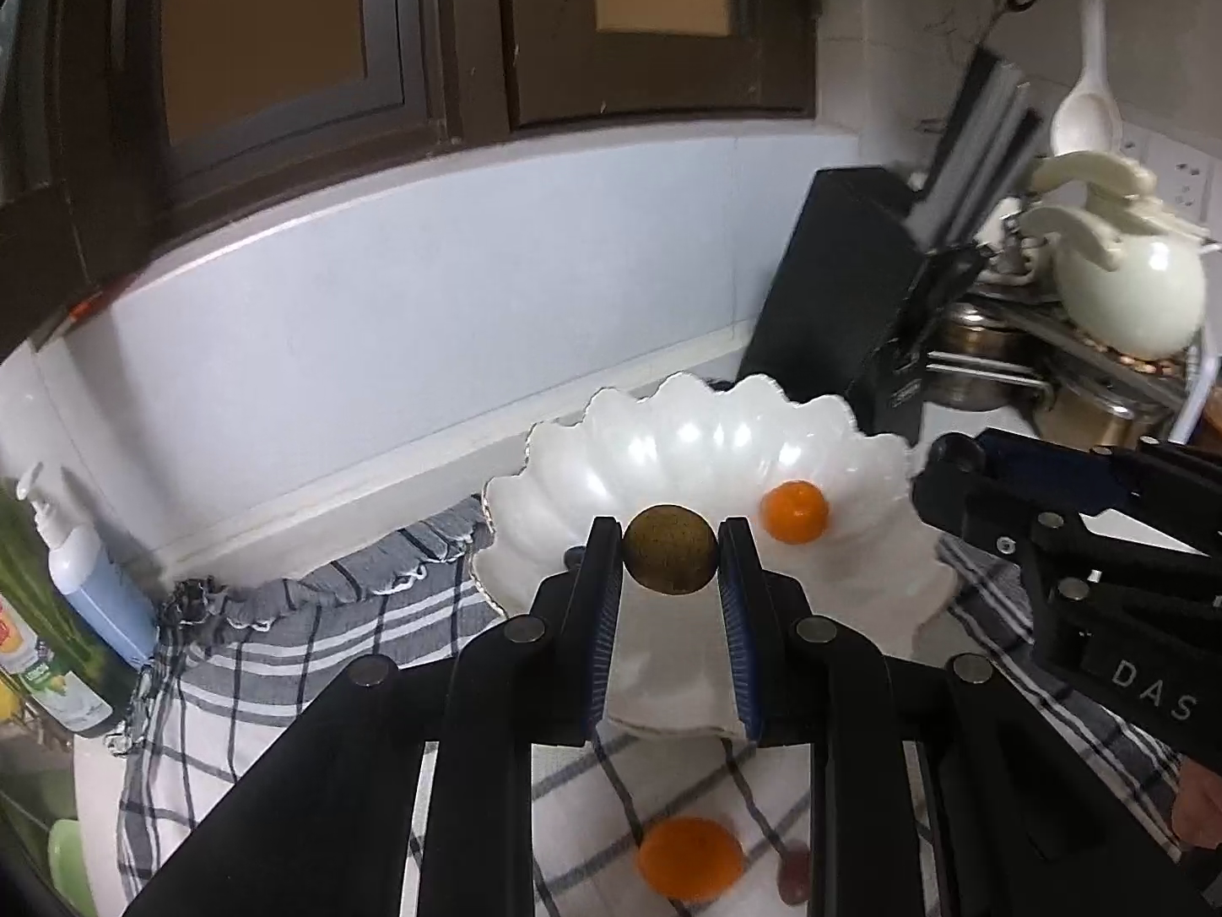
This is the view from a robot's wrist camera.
1. The tiny dark fruit at (x=667, y=540) is where the white scalloped bowl at (x=691, y=445) needs to go. Does it have to move closer to the camera or farther from the camera?
closer
2. With an aperture of 3 centimeters, is the gripper too narrow for the small orange fruit at (x=794, y=513)?
yes
3. Going from the white scalloped bowl at (x=691, y=445) to the small orange fruit at (x=794, y=513), what are the camera-frame left/right, up/down and forward/back distances? Use cm. Round it.
right by 7, down by 4, back by 7
